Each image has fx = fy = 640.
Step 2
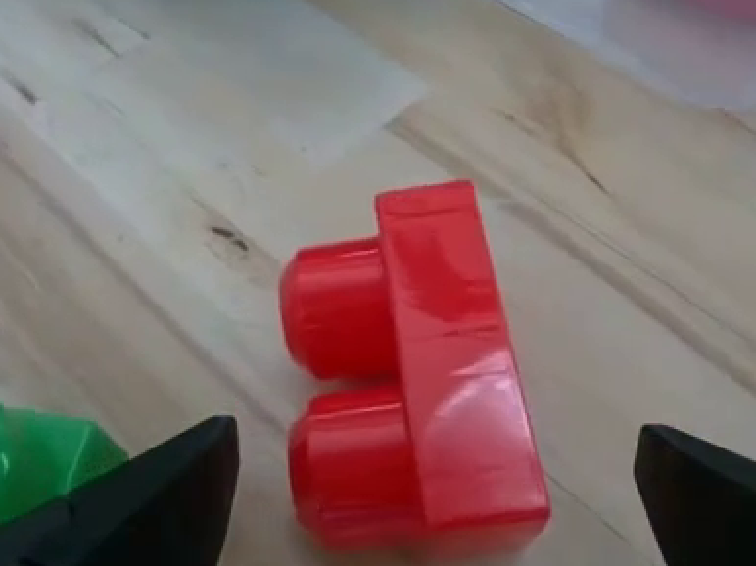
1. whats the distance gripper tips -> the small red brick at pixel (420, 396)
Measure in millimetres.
15
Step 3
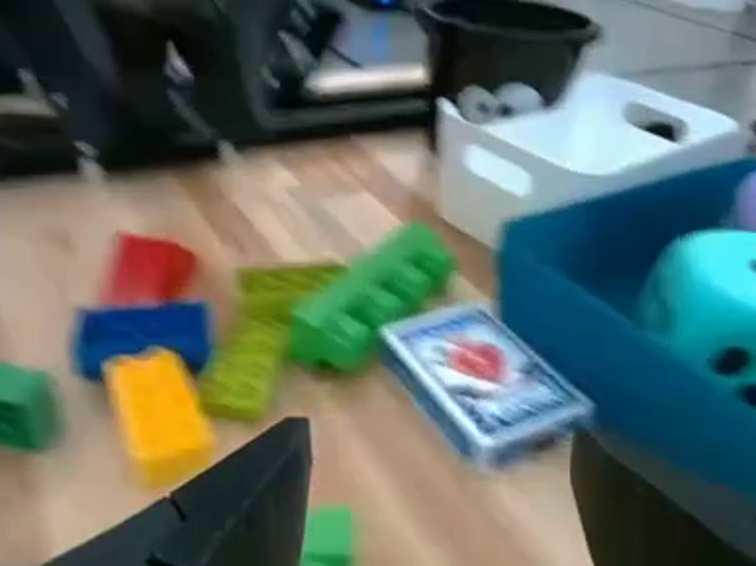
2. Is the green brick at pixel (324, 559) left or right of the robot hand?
left
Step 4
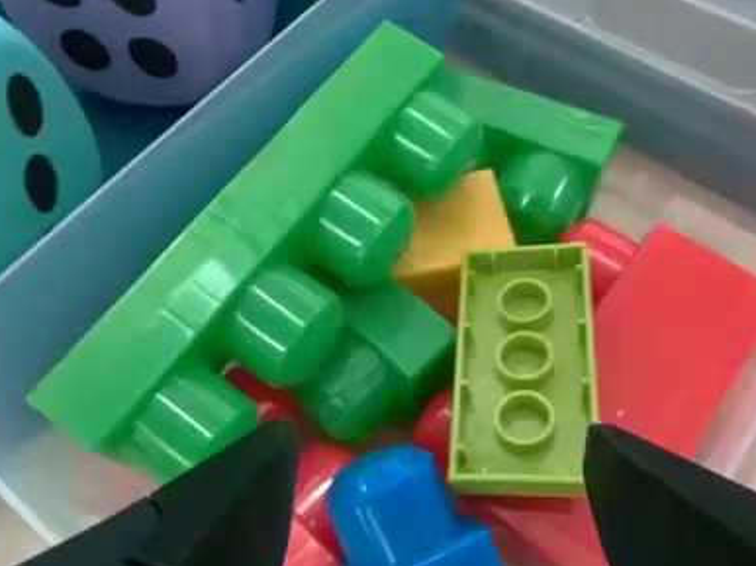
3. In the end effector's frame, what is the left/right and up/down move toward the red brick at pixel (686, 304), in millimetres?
right: 69, up: 5
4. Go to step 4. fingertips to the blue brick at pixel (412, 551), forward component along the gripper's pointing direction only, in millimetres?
17
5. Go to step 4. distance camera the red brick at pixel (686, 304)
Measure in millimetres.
167
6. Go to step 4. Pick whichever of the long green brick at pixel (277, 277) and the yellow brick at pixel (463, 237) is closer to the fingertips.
long green brick
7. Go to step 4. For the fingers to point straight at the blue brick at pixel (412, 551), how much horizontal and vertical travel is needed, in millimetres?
left: 4, down: 36
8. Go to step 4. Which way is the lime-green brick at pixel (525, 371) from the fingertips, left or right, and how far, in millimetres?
right: 24
